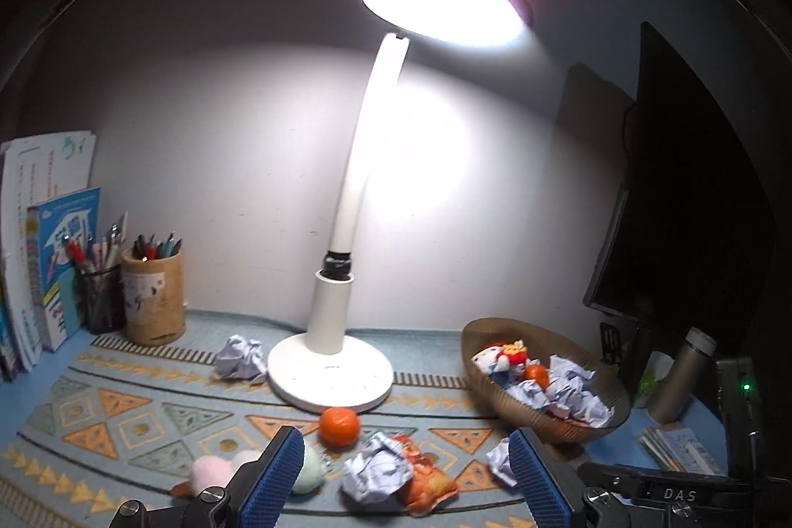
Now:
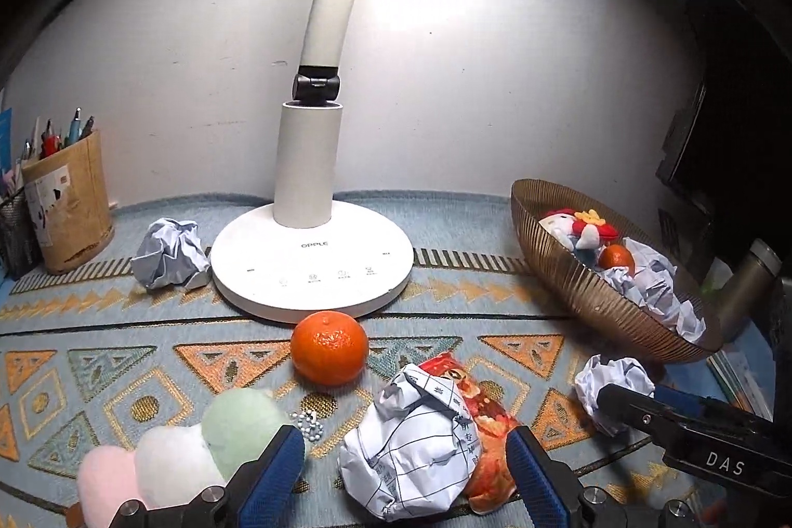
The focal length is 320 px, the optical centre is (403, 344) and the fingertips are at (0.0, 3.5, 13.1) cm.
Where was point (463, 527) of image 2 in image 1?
[404, 521]
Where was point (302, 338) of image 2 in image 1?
[324, 420]
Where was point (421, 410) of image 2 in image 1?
[381, 452]
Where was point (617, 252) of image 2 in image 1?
[534, 369]
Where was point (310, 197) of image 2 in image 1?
[330, 334]
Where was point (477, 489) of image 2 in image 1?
[411, 500]
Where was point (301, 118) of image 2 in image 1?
[327, 286]
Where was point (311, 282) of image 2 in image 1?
[329, 390]
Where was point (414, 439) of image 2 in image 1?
[376, 464]
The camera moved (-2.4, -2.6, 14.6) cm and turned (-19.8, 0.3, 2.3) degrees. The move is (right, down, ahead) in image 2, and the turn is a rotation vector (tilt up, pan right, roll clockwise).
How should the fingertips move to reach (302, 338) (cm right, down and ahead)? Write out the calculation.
Match in image 1: (324, 420)
Lens distortion: too large to triangulate
Depth by eye ≈ 15.0 cm
Right of the camera ≈ -4.9 cm
Down from the camera ≈ -0.3 cm
Offset = (right, down, depth) - fingertips = (-4.9, -0.3, 15.0) - (0.0, 3.5, 13.1) = (-4.9, -3.8, 1.9) cm
Is that point where the fingertips would close? no
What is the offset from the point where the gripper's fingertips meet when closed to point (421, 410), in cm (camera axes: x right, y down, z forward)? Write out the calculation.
Match in image 1: (381, 452)
Lens distortion: too large to triangulate
Depth by eye ≈ 11.7 cm
Right of the camera = (x - centre x) * depth / focal length = (421 - 403) * 11.7 / 320 = 0.7 cm
Down from the camera = (y - centre y) * depth / focal length = (410 - 344) * 11.7 / 320 = 2.4 cm
Offset = (right, down, depth) - fingertips = (0.7, 2.4, 11.7) - (0.0, 3.5, 13.1) = (0.7, -1.1, -1.4) cm
Is that point where the fingertips would close? maybe
